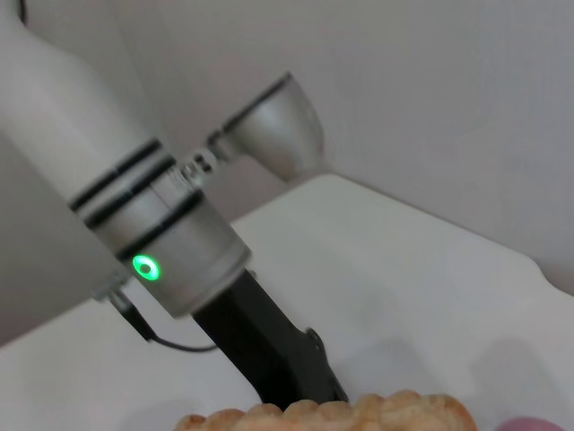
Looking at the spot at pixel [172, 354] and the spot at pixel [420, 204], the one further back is the spot at pixel [420, 204].
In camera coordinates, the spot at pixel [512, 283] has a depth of 525 millimetres.
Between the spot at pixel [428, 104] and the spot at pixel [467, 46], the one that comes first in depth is the spot at pixel [467, 46].
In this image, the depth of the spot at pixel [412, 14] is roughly 518 millimetres.
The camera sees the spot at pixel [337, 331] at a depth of 531 millimetres.
